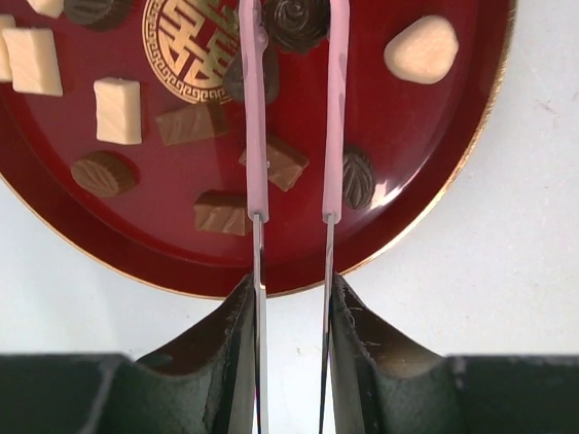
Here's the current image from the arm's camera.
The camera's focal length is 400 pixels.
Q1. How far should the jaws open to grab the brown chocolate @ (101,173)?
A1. 3.0cm wide.

